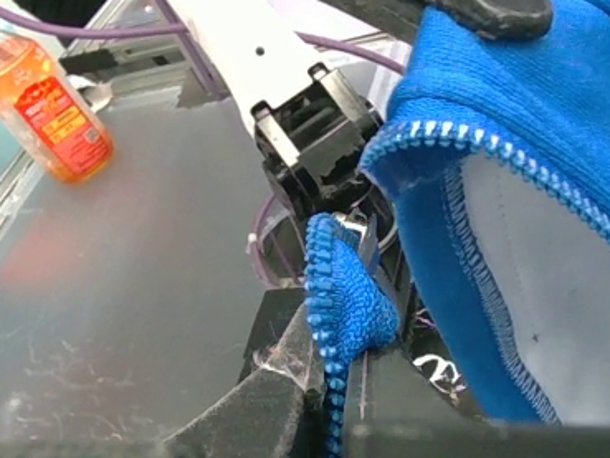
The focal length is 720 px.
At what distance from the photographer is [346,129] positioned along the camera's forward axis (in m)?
0.467

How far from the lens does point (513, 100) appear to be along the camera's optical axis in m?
0.112

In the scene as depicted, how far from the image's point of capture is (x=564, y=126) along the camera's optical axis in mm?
116

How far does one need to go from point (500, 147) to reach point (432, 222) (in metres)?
0.031

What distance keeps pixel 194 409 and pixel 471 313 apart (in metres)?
0.412

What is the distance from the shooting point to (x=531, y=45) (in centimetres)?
12.0

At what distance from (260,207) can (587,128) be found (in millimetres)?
554

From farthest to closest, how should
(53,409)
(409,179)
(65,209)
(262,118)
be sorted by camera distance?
(65,209)
(53,409)
(262,118)
(409,179)

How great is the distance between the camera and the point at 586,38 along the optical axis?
0.125 m

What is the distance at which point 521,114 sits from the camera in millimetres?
110

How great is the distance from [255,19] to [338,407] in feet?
1.380

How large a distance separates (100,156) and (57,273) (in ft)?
0.529

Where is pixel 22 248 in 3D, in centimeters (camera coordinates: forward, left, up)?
(79.4, 29.5, -2.1)

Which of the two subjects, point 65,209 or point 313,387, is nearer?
point 313,387

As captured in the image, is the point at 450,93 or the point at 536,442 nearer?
the point at 536,442

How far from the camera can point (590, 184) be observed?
4.41 inches

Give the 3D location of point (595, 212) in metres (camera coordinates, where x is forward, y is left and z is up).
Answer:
(0.111, -0.047, 0.003)

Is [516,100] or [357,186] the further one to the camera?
[357,186]

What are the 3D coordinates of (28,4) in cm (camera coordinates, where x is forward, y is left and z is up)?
(142.0, 51.6, 42.6)

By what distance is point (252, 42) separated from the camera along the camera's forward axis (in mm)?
473

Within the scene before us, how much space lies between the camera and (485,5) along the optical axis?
11.7 cm

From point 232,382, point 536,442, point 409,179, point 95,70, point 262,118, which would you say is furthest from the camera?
point 95,70
